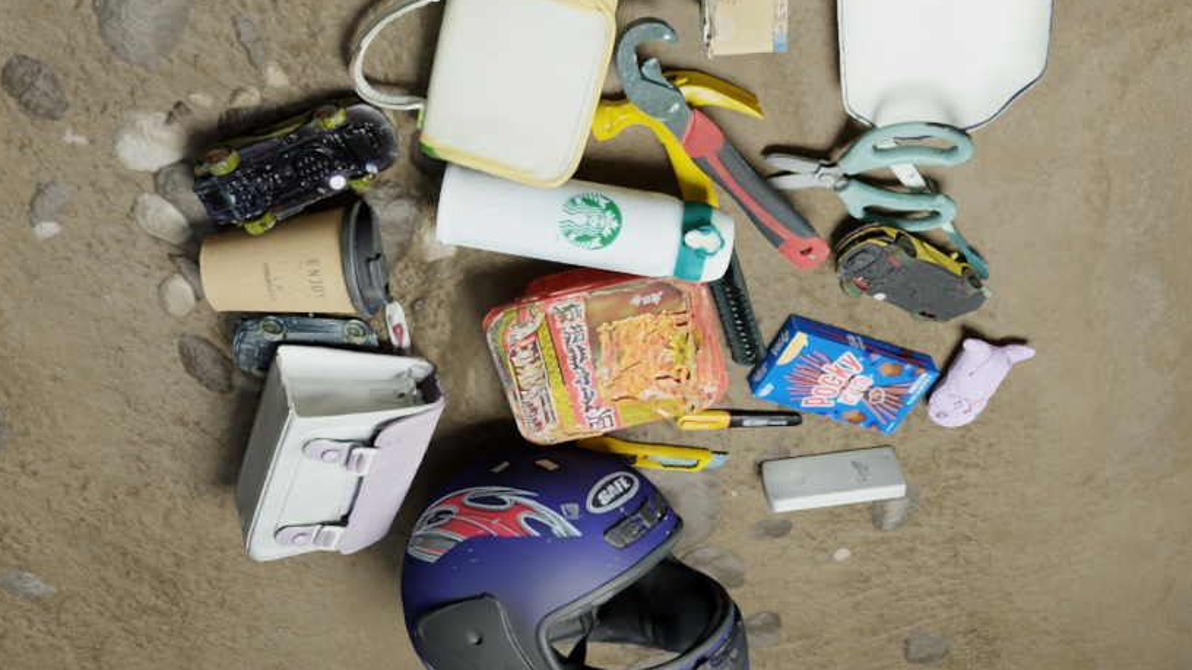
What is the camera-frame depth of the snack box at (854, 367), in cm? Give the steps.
Edges: (766, 352), (922, 398)
True size parallel to the image plane ≈ 14.9 cm
Size in pixels = sqrt((922 - 766)^2 + (398 - 352)^2) = 163 px
Focal length ≈ 1340 px
Distance = focal length * true size / size in pixels = 1340 * 14.9 / 163 = 122.5 cm
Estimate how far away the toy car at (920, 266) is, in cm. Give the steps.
Edges: (834, 248), (985, 301)
True size parallel to the image plane ≈ 13.8 cm
Size in pixels = sqrt((985 - 834)^2 + (301 - 248)^2) = 160 px
Distance = focal length * true size / size in pixels = 1340 * 13.8 / 160 = 115.6 cm
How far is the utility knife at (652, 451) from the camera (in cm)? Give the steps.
Edges: (577, 445), (724, 463)
True size parallel to the image plane ≈ 14.2 cm
Size in pixels = sqrt((724 - 577)^2 + (463 - 445)^2) = 148 px
Distance = focal length * true size / size in pixels = 1340 * 14.2 / 148 = 128.6 cm
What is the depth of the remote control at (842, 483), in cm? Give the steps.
Edges: (763, 488), (901, 471)
True size parallel to the image plane ≈ 13.6 cm
Size in pixels = sqrt((901 - 763)^2 + (488 - 471)^2) = 139 px
Distance = focal length * true size / size in pixels = 1340 * 13.6 / 139 = 131.1 cm
